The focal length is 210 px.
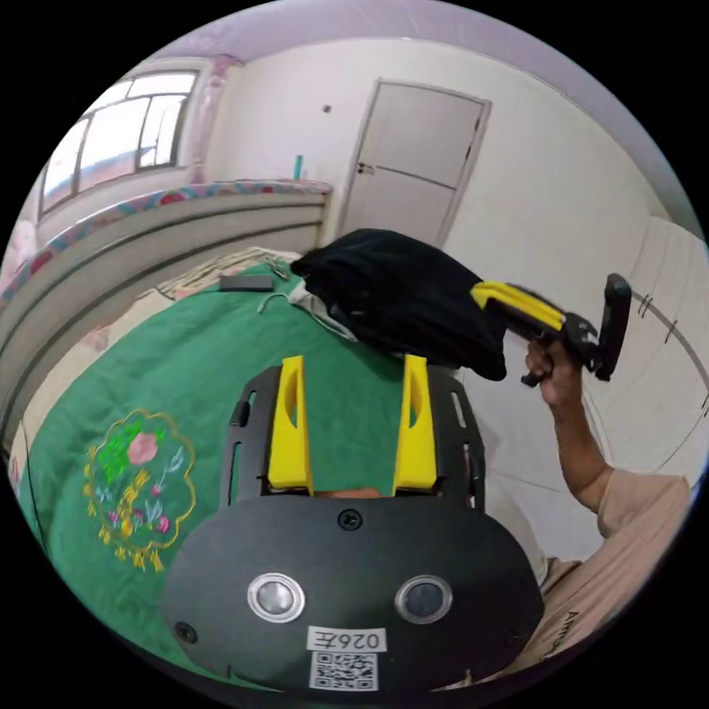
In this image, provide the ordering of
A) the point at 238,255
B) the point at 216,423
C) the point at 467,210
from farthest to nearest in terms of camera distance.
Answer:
the point at 467,210 > the point at 238,255 > the point at 216,423

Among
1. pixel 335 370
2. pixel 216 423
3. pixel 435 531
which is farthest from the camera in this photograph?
pixel 335 370

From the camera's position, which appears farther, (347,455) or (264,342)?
(264,342)

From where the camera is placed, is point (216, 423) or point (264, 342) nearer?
point (216, 423)

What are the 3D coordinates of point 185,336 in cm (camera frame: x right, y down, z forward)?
(-43.7, -6.4, 41.6)

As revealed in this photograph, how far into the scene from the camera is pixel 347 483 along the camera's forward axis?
11.84 inches

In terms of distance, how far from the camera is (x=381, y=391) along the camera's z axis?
17.96 inches

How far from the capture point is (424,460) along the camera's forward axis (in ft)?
0.224

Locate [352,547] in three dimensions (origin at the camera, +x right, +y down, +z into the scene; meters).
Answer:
(-0.001, 0.047, 0.040)

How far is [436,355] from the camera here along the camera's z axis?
1.602 feet

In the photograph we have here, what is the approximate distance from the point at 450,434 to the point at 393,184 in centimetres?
258.2

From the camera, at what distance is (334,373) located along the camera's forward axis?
0.463 meters

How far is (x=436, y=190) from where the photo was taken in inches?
63.94

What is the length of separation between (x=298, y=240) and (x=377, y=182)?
1.120 meters

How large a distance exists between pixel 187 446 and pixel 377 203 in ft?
8.508

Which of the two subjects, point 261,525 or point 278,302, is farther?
point 278,302

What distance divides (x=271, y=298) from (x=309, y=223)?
2.078 m

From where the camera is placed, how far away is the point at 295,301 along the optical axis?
609 millimetres

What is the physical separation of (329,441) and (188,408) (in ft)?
0.885

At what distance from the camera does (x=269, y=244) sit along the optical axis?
170.9cm

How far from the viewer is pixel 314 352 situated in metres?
0.492

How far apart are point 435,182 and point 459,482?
2.538m

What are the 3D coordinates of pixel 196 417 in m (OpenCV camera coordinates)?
(-0.287, 0.099, 0.297)
